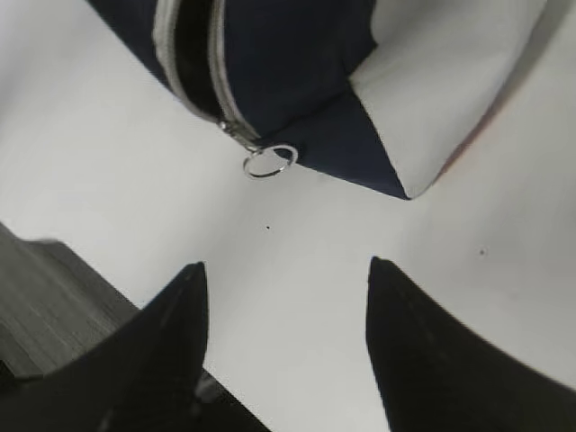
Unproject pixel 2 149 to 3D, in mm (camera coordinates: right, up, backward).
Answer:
(-308, 53, -476)

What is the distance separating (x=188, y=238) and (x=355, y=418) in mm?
173

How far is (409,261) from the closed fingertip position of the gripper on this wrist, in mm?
165

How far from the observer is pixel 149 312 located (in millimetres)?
90

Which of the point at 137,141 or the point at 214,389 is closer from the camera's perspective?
the point at 214,389

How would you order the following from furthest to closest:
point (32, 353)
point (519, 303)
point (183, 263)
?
point (32, 353)
point (183, 263)
point (519, 303)

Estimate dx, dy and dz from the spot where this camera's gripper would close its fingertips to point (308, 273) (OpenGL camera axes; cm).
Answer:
(1.3, -2.4, -17.2)

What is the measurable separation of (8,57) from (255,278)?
43.4cm

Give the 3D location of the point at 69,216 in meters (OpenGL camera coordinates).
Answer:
(-0.200, -0.015, -0.404)

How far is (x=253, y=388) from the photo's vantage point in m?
0.287

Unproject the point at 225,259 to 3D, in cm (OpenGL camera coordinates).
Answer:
(-4.7, -4.4, -32.3)

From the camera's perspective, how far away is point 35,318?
1.432 m

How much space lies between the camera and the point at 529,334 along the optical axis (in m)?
0.233

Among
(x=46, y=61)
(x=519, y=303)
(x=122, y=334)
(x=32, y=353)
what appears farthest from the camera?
(x=32, y=353)

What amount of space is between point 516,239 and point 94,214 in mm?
332

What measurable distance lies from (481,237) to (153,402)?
8.80 inches

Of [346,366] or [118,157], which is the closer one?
[346,366]

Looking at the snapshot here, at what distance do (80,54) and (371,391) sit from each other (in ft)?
1.398

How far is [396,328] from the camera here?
0.308 ft

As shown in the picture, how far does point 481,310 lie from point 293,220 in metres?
0.130

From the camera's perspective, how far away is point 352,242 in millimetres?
286

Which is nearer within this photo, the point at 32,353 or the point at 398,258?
the point at 398,258

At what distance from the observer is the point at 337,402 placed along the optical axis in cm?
26.4

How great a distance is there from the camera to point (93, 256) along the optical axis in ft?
1.238

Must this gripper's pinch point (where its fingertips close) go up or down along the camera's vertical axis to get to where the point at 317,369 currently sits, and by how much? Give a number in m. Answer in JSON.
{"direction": "down", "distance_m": 0.080}

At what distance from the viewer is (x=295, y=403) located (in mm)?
274

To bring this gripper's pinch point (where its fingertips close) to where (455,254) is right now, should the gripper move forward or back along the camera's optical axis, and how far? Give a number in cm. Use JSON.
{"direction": "forward", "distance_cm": 13.7}
